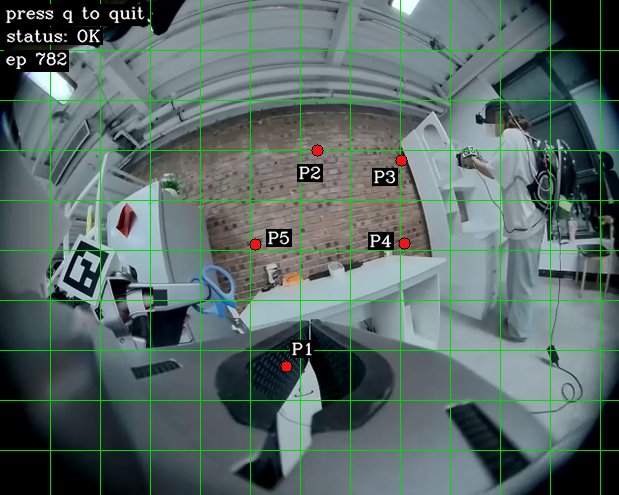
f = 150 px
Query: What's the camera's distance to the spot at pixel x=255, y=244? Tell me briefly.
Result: 1.15 m or so.
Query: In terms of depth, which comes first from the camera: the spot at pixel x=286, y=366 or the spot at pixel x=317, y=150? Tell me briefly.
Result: The spot at pixel x=286, y=366 is nearer the lens.
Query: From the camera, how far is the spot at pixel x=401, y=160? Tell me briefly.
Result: Close to 1.33 m.
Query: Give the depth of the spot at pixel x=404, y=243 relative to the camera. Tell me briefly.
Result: About 1.33 m.
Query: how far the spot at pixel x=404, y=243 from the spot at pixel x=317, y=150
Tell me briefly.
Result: Best guess: 1.24 m.
